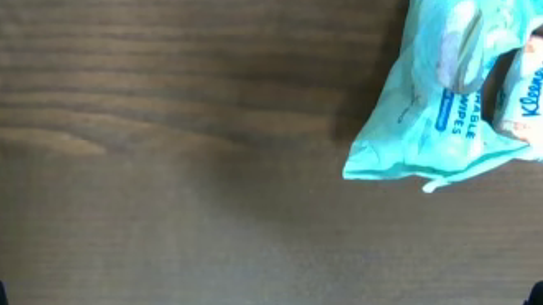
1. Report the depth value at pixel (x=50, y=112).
286 mm.
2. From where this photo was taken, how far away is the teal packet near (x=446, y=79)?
232 mm.
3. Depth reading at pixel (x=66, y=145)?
282 mm.
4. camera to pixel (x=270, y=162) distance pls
273 mm.
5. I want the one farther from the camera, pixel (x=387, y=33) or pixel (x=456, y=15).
Pixel (x=387, y=33).
